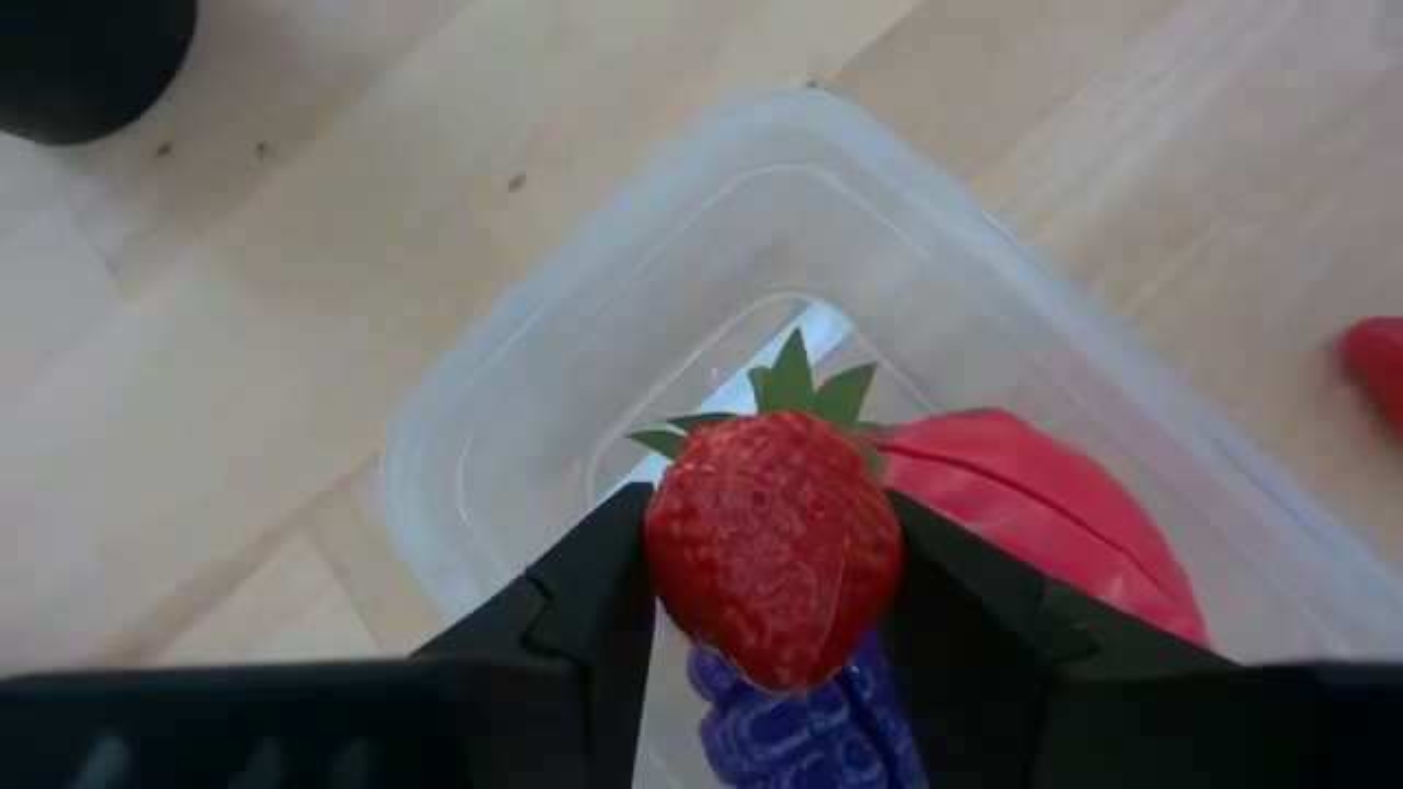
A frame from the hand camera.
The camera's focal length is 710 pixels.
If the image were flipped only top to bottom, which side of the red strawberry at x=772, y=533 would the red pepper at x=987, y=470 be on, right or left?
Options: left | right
right

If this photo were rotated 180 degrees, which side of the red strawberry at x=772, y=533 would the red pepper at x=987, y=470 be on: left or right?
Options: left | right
left

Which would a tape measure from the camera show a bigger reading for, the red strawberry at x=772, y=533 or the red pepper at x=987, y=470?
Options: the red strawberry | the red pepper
the red pepper

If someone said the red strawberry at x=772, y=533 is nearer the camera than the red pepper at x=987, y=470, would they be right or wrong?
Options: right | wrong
right

